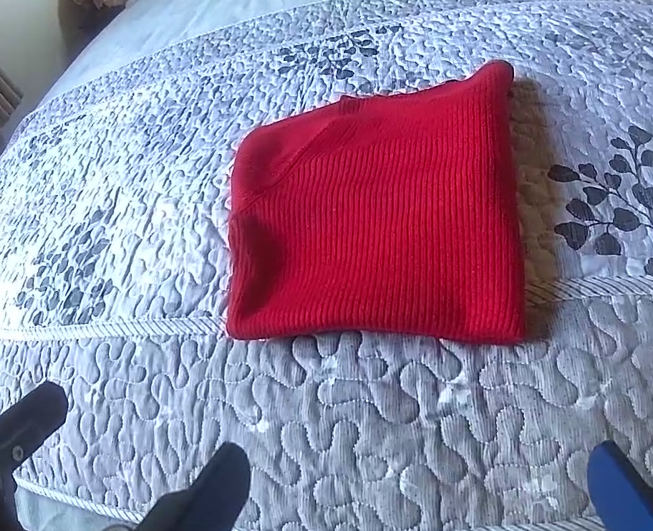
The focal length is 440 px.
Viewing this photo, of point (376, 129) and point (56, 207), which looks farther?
point (56, 207)

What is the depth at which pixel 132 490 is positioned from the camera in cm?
29.2

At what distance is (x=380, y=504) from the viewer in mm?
231

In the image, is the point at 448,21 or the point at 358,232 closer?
the point at 358,232

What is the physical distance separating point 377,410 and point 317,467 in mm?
53

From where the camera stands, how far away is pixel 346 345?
0.967 ft

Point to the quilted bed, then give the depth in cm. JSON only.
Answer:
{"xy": [419, 434], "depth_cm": 24.7}

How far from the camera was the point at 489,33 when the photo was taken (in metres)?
0.482

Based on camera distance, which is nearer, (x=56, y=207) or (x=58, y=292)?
(x=58, y=292)

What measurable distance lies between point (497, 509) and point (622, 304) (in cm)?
15.5

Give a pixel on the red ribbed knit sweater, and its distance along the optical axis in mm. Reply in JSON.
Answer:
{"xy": [374, 226], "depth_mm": 304}

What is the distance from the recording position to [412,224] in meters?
0.290

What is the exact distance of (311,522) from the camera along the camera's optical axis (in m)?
0.239

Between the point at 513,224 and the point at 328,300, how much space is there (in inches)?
5.12

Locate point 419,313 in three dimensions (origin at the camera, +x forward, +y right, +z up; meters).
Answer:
(0.264, 0.057, -0.029)

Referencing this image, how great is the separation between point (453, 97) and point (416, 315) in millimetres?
201

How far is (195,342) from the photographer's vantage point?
0.343 meters

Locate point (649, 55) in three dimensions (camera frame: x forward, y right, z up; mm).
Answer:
(370, 353, 268)

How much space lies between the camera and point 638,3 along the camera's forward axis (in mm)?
452
